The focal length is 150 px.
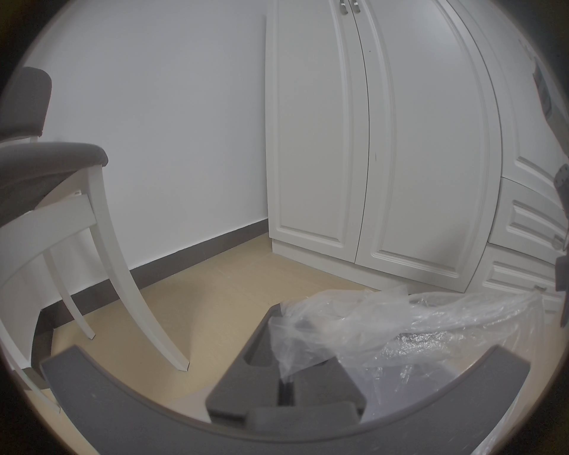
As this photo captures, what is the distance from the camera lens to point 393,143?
1.069ft

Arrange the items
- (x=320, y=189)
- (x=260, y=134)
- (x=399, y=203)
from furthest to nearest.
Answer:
1. (x=260, y=134)
2. (x=320, y=189)
3. (x=399, y=203)

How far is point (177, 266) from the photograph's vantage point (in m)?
0.573

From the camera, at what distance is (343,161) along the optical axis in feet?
1.402

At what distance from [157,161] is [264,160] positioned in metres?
0.555

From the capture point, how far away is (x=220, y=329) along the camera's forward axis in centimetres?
35.2

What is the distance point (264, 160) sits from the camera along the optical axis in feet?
2.759

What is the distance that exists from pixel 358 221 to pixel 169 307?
675 mm

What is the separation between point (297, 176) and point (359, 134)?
0.255 m

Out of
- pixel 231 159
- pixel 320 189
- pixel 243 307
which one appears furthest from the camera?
pixel 231 159

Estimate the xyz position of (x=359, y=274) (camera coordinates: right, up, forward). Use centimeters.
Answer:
(27.4, -16.9, 50.9)

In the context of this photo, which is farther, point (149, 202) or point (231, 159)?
point (231, 159)

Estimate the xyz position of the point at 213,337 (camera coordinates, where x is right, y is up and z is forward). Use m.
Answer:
(-0.186, -0.285, 0.326)

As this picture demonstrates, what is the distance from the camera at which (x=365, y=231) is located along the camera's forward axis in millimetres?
449

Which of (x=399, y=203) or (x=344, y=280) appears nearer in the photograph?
(x=399, y=203)

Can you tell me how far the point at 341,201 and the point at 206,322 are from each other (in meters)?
0.551

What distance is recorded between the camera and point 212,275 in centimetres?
57.5

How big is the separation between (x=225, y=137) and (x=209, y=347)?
2.610 ft

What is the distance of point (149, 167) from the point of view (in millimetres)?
412

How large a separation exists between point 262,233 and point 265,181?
324 mm

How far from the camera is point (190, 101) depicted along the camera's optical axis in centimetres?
44.3

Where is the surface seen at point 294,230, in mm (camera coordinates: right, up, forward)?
(41, -10, 627)

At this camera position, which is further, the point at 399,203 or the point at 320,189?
the point at 320,189
